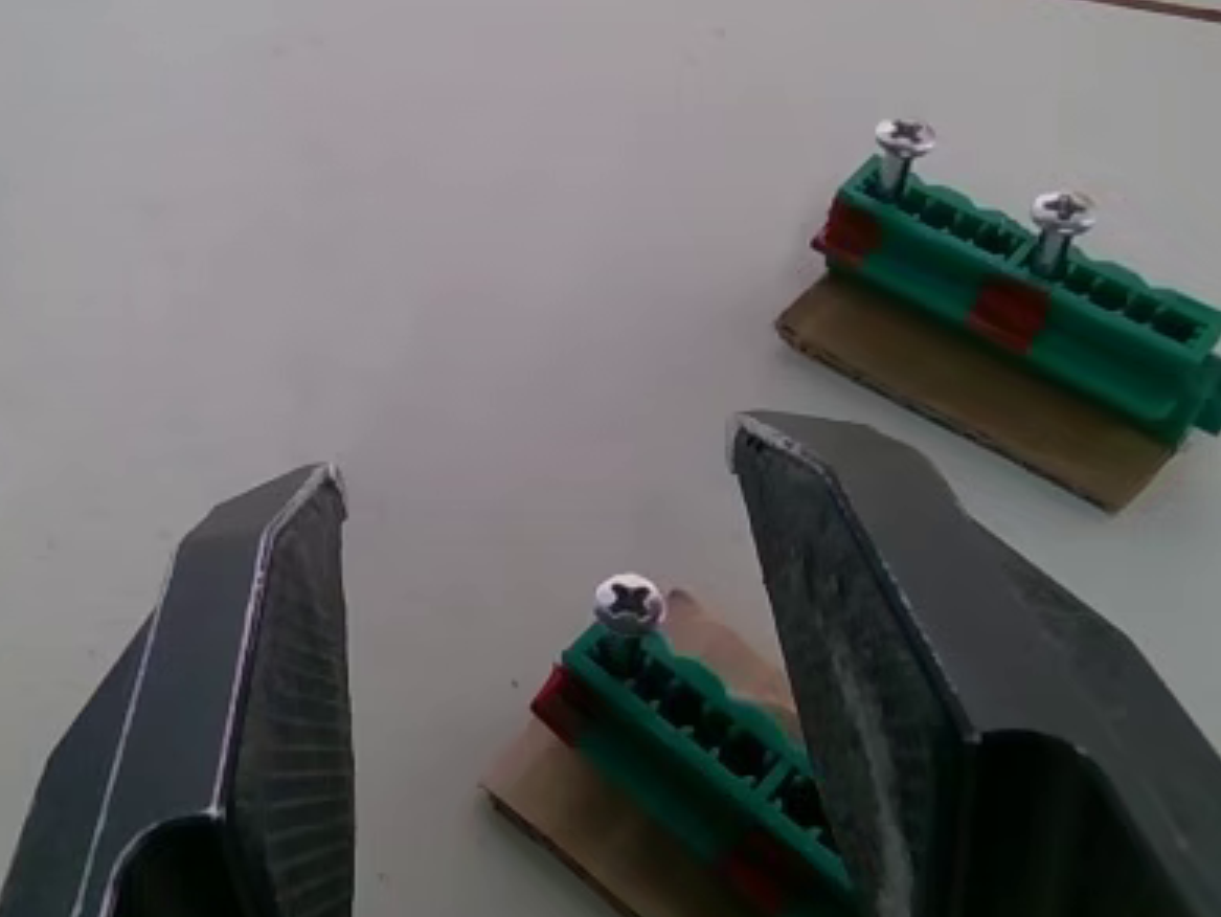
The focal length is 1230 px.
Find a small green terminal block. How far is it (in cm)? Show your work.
Position in the image: (1084, 321)
Opposite edges: (1011, 353), (1088, 202)
Apparent span = √((1088 − 1011)² + (353 − 202)²) = 169 px
Actual span ≈ 1.9 cm
Distance from the camera = focal length × actual span / apparent span = 1230 × 1.9 / 169 = 13.8 cm
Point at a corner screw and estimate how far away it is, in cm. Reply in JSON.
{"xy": [629, 604], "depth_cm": 11.6}
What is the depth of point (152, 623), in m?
0.07
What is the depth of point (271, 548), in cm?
8.0
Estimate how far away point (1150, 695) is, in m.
0.06
